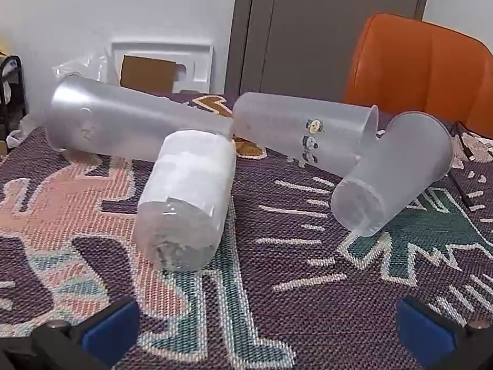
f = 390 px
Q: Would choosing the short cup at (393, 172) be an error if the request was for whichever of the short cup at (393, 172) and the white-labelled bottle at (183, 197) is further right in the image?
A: no
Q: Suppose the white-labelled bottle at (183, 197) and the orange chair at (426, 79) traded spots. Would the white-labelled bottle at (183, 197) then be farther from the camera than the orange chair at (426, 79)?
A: yes
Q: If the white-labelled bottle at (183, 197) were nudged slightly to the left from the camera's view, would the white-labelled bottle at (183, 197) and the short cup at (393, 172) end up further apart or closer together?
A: further apart
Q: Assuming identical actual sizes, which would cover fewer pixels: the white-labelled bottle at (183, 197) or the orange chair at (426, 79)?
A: the orange chair
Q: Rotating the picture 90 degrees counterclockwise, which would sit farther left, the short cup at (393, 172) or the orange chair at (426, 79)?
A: the orange chair
